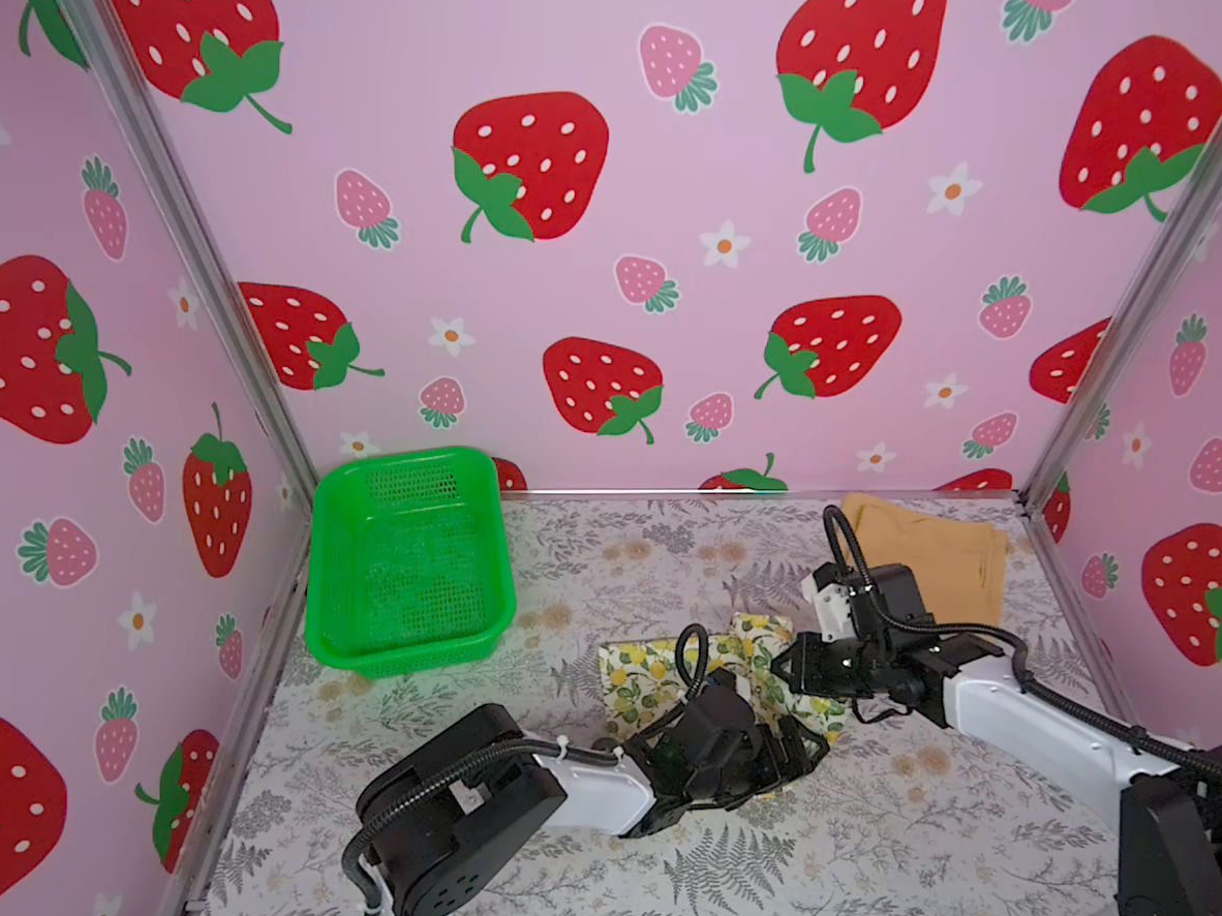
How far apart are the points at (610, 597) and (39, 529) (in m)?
0.67
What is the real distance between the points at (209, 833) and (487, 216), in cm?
83.4
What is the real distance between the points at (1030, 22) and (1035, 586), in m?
0.72
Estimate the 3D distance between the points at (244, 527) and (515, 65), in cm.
69.6
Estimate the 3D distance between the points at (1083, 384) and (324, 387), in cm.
111.2
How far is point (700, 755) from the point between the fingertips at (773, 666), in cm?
20.8
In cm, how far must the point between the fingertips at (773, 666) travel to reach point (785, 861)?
22.4
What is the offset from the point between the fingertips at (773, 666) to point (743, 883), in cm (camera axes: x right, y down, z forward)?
-4.3, 23.9, -5.2
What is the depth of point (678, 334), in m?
1.06
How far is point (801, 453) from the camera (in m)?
1.22
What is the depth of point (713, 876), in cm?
85.9
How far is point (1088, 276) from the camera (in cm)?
99.0
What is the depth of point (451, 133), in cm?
85.5
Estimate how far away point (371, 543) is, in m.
1.18
